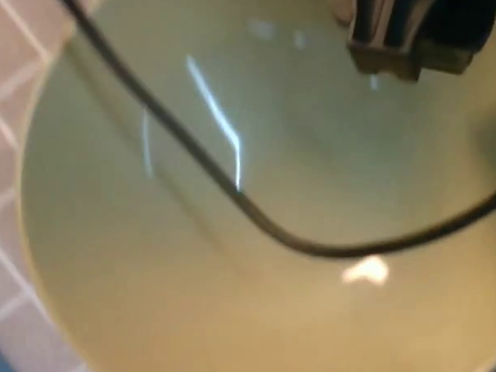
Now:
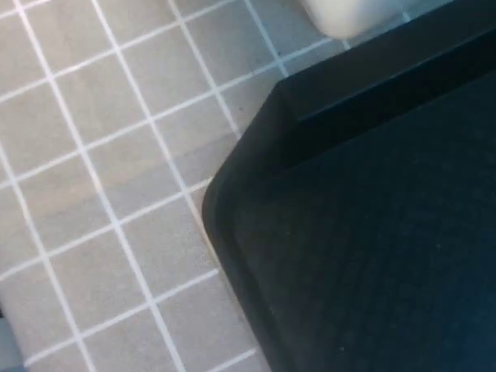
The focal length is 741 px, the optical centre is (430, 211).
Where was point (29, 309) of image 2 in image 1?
out of view
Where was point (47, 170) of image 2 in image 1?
out of view
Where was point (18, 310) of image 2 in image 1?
out of view
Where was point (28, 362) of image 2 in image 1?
out of view
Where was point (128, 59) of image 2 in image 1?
out of view
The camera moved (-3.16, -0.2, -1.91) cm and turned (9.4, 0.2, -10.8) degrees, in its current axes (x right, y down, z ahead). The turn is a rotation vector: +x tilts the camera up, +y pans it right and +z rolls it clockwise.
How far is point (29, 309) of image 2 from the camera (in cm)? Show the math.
In image 1: out of view, so can't triangulate
Depth by eye ≈ 39.7 cm
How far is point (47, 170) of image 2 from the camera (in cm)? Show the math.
In image 1: out of view, so can't triangulate
Depth by eye ≈ 41.6 cm
